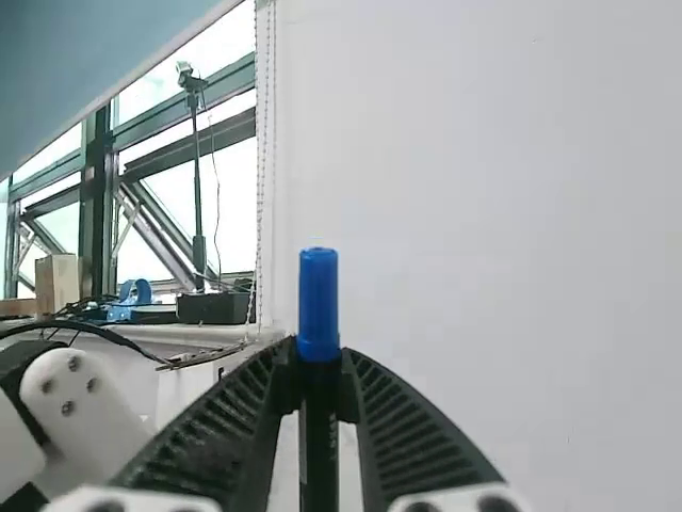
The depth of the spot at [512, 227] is 19.3 in.
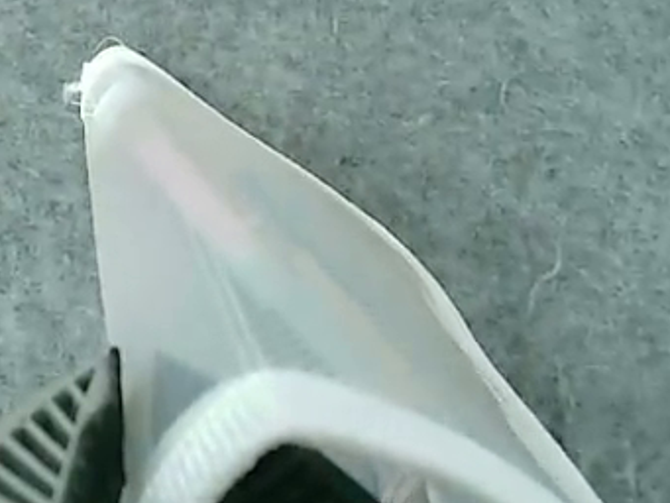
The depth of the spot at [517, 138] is 12.9 in.
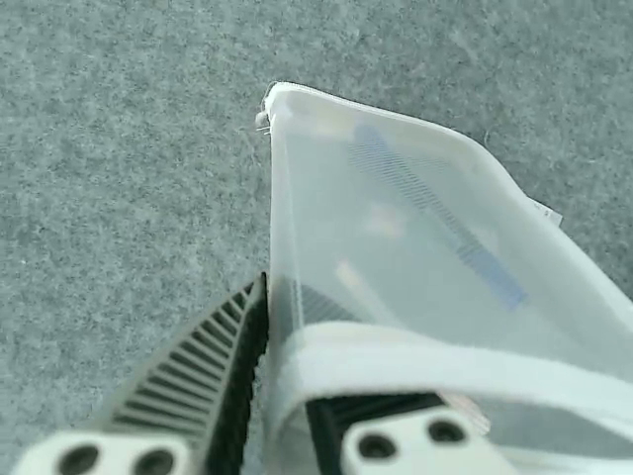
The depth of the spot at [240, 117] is 10.0 in.
